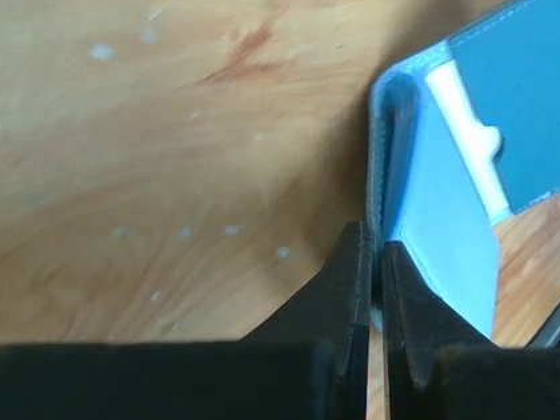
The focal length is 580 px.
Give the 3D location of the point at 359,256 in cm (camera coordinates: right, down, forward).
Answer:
(1.7, 1.0, 12.4)

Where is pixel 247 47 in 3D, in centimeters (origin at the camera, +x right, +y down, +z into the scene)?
(-0.8, -4.1, 14.5)

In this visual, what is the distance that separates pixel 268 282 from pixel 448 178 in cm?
6.7

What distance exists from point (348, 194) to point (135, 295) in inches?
2.94

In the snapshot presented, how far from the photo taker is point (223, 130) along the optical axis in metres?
0.146

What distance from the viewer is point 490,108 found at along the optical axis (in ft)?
0.629

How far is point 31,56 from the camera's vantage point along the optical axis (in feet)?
0.372

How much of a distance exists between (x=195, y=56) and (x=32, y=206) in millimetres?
47

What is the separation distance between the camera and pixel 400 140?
162 millimetres

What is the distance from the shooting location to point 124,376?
36 mm

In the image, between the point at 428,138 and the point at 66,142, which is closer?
the point at 66,142

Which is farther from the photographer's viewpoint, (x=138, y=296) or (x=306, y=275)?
(x=306, y=275)

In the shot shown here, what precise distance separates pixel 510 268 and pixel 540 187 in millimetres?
86

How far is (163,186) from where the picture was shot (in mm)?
138

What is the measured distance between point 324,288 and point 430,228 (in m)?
0.067

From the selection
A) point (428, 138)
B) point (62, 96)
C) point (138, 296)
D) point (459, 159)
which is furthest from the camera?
point (459, 159)

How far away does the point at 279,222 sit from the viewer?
0.546 ft

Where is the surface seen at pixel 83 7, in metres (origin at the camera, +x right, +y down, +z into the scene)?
(-0.037, -0.039, 0.117)

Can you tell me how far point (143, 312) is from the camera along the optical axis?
14.2cm

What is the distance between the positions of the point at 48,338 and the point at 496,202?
16.3cm

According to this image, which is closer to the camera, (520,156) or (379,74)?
(379,74)

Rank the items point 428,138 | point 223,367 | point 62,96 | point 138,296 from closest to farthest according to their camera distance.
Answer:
point 223,367 < point 62,96 < point 138,296 < point 428,138

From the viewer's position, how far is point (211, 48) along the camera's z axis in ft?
0.455
